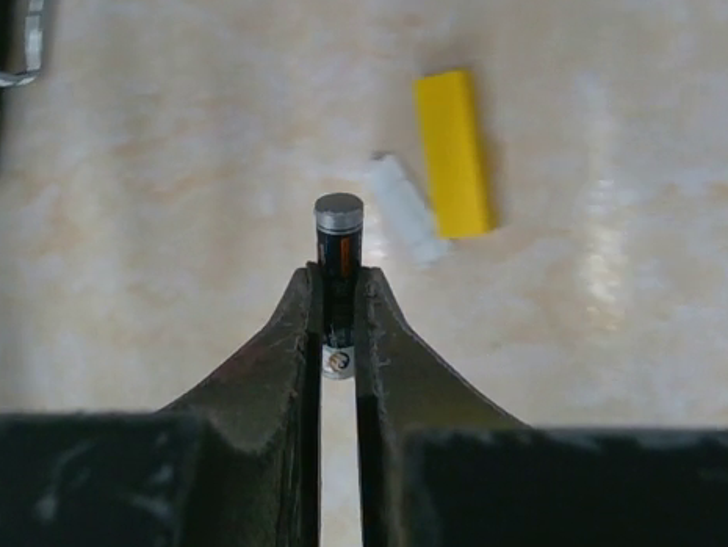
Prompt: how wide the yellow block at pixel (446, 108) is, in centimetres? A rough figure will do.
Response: ~3 centimetres

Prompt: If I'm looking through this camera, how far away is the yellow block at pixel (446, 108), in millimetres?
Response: ~307 millimetres

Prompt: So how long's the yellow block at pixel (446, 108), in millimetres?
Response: ~74 millimetres

